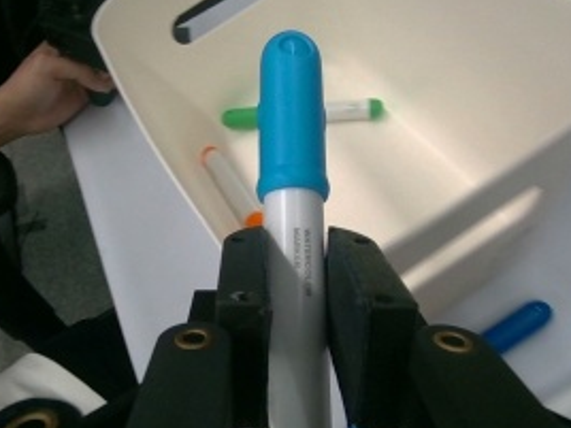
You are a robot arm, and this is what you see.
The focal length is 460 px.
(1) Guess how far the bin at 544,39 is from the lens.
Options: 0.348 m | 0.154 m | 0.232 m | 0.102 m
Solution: 0.232 m
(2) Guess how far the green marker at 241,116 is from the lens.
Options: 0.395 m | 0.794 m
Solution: 0.395 m
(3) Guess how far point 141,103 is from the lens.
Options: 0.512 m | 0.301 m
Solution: 0.301 m
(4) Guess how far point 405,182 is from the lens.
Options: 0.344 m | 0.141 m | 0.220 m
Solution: 0.344 m
